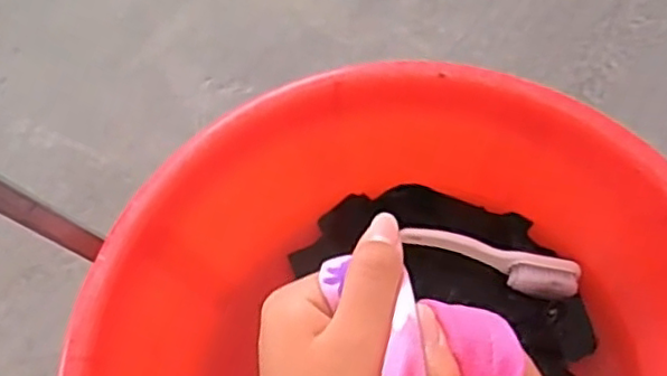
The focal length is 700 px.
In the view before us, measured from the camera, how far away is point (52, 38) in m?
0.92

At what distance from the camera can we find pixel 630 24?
0.92m

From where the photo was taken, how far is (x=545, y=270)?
72.4 centimetres

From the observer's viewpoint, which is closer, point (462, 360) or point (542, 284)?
point (462, 360)

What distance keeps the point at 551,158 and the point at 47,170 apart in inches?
22.55

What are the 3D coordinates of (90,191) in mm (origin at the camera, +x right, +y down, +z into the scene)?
(-290, 5, 831)

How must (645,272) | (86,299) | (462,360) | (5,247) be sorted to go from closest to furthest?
(462,360)
(86,299)
(645,272)
(5,247)

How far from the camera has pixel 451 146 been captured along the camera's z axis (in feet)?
2.37

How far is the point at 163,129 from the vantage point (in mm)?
863

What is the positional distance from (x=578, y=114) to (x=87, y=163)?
1.837 ft

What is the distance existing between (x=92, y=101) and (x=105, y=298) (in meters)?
0.36

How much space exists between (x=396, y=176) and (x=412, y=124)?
80 millimetres

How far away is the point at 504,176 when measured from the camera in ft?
2.42

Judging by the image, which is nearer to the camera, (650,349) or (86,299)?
(86,299)

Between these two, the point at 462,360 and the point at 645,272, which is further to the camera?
the point at 645,272

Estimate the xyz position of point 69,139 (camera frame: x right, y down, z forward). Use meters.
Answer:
(-0.323, -0.060, 0.856)

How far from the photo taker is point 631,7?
934 mm

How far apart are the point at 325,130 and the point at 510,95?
18.0 centimetres

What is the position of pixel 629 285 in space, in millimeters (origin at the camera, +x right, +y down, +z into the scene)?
(290, 96, 683)

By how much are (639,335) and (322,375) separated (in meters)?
0.56

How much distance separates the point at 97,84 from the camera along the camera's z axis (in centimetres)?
88.9

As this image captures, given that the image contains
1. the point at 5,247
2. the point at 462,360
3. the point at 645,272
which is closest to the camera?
the point at 462,360

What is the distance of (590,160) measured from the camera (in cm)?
64.7
